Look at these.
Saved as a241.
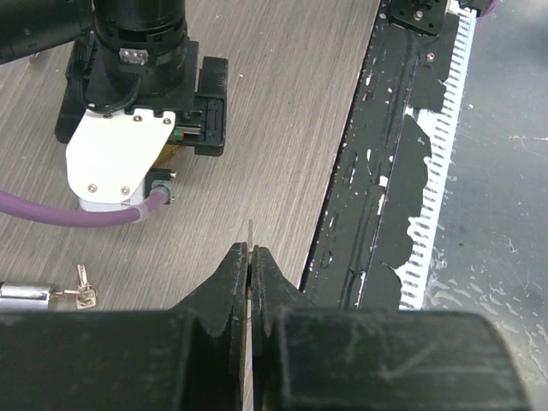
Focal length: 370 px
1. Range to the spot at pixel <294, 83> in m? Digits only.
0.42
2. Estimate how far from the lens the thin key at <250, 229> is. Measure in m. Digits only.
0.37
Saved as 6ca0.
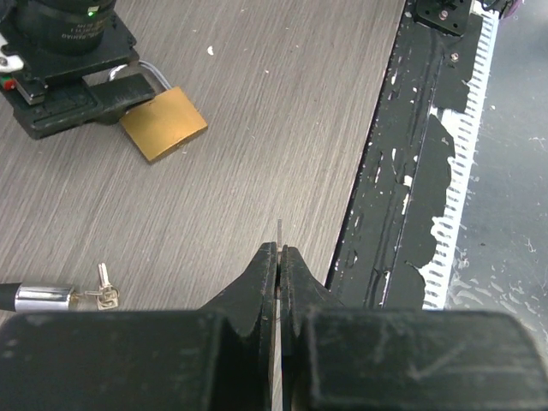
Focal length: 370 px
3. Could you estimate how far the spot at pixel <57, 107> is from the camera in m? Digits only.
0.25
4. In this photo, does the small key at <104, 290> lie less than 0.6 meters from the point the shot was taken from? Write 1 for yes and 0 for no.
1
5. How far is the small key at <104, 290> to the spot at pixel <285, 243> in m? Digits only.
0.17
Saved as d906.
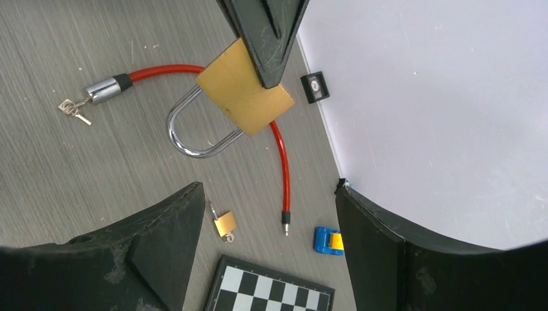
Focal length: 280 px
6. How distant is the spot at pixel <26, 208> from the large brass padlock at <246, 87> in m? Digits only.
0.31
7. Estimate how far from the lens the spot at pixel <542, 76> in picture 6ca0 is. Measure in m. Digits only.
0.47
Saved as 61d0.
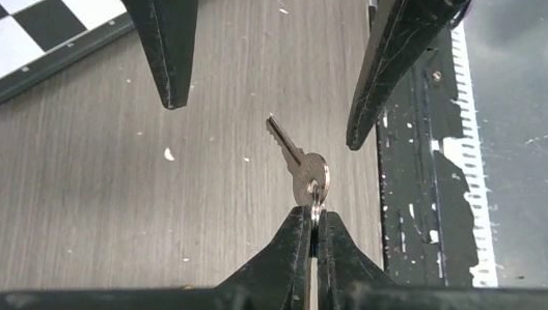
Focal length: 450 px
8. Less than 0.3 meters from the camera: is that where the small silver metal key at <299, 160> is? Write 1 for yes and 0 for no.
1
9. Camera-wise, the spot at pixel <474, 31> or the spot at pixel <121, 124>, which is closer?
spot at pixel <121, 124>
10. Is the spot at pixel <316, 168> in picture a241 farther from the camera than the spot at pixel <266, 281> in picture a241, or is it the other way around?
spot at pixel <316, 168> in picture a241
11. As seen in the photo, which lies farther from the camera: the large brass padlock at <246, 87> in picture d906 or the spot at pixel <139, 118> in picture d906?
spot at pixel <139, 118> in picture d906
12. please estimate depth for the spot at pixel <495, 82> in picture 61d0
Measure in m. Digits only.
0.51
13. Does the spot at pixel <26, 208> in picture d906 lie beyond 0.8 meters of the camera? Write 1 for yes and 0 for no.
0
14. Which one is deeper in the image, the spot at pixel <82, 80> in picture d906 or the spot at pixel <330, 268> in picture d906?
spot at pixel <330, 268> in picture d906
